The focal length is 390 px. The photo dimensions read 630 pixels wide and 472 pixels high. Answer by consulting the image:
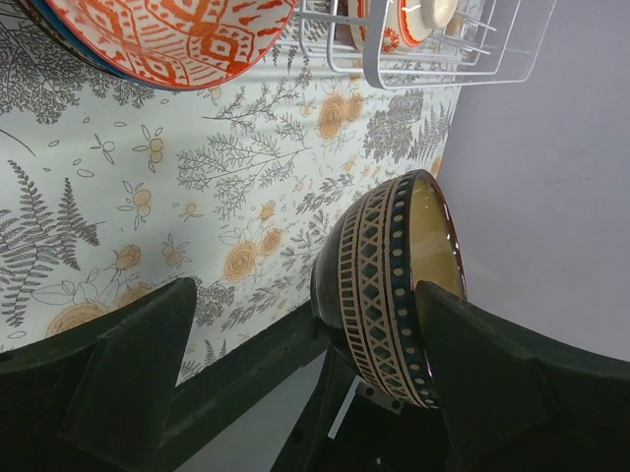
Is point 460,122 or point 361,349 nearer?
point 361,349

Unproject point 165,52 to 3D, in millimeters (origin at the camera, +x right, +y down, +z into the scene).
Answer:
(-60, -80, 164)

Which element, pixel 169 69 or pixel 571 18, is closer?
pixel 169 69

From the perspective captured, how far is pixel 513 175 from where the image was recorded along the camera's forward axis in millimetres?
669

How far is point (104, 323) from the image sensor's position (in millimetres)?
95

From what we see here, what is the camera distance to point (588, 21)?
0.549 meters

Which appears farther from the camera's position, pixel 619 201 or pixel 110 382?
pixel 619 201

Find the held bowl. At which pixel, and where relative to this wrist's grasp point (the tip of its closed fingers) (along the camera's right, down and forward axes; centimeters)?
(389, 285), offset (3.1, -0.1, -0.9)

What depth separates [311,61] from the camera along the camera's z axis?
1.107 feet

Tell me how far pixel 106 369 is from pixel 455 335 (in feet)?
0.289

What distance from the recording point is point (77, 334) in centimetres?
8.8

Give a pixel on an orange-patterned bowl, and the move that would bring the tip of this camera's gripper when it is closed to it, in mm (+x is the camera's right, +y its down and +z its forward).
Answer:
(166, 39), offset (-61, -107, 20)

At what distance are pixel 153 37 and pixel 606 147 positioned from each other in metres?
0.669

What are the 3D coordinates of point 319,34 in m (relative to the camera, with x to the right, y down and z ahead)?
(0.011, -0.178, 0.332)

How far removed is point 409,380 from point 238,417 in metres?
0.395

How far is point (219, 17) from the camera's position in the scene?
181 mm

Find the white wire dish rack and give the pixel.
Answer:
[463,60]

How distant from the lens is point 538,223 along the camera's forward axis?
0.669 m

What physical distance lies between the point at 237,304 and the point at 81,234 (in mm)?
181

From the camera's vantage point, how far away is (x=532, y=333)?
0.089m
